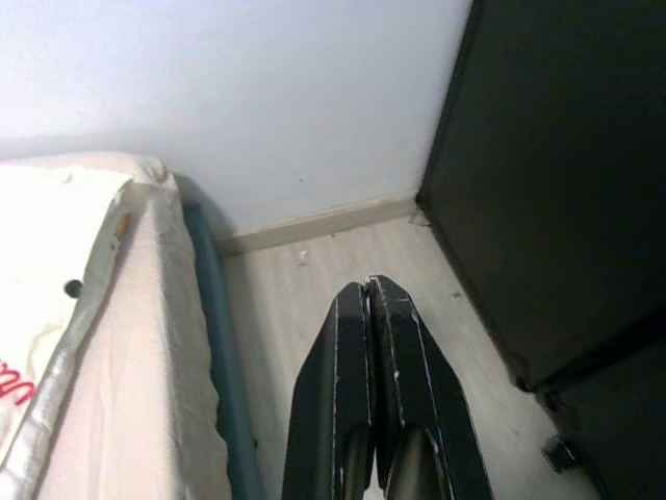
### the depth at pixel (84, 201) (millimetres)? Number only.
468

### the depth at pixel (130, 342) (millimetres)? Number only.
433

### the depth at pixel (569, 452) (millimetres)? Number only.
701

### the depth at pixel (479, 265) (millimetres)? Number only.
799

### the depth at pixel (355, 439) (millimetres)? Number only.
63

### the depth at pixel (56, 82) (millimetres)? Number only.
549

